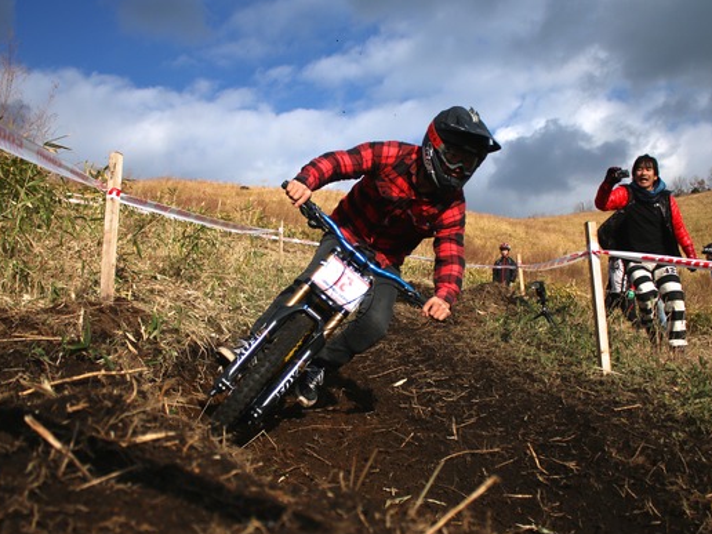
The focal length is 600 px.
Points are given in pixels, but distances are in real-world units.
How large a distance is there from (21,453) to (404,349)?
4999 mm

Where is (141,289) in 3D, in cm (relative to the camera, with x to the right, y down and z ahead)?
(-182, 19, 510)

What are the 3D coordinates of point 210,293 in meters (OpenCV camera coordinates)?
(-1.41, 0.25, 5.83)

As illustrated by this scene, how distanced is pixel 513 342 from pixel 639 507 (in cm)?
357

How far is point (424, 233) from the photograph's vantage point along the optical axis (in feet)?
14.6

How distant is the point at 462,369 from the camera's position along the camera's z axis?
19.2 feet

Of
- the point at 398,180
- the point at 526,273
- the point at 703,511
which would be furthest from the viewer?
the point at 526,273

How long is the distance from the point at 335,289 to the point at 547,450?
1.83 metres

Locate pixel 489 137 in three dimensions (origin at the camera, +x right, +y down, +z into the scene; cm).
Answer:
(86, -84, 394)

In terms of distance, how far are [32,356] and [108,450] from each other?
1.50 meters

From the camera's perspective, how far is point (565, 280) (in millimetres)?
20705

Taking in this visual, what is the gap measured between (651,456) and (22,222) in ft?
16.6

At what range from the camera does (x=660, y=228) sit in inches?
272

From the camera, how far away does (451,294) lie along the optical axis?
4.03 m

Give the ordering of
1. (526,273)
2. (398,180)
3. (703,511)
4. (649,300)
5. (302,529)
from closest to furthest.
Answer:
1. (302,529)
2. (703,511)
3. (398,180)
4. (649,300)
5. (526,273)

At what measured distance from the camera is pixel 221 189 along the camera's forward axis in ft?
111

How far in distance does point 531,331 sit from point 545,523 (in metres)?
4.15

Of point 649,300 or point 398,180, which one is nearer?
point 398,180

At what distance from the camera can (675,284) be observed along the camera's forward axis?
6.54 meters

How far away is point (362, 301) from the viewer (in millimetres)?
4022

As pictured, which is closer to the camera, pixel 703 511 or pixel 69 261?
pixel 703 511

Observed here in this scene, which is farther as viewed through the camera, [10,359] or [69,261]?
[69,261]

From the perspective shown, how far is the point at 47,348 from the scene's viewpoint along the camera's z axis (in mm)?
3476
